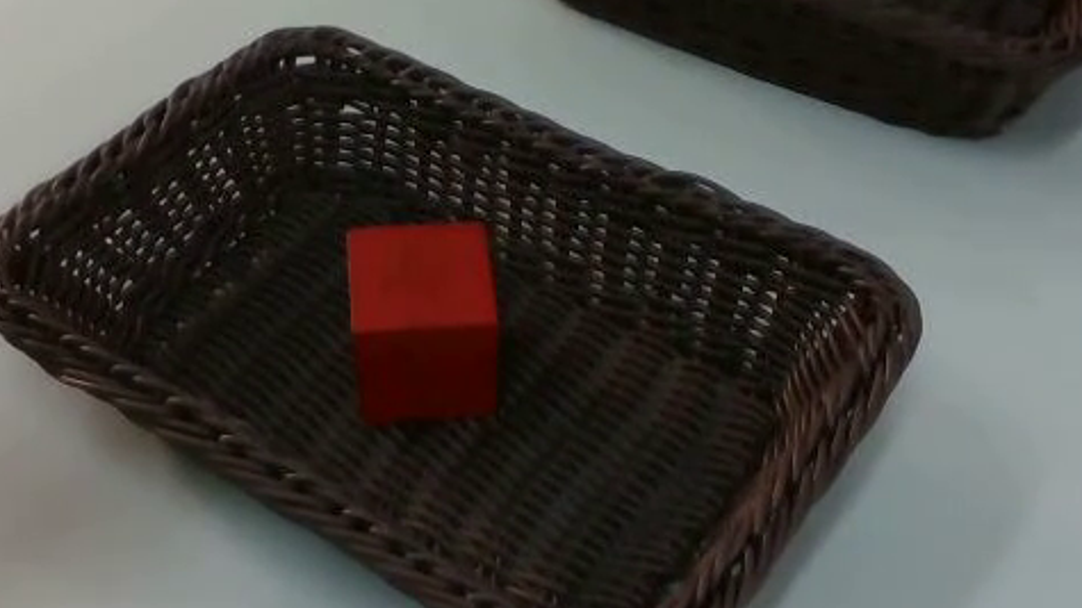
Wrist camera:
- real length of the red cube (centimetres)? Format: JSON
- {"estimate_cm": 6.8}
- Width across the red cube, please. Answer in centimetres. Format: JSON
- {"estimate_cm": 4.8}
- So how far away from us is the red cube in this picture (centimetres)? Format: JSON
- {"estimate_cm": 47.0}
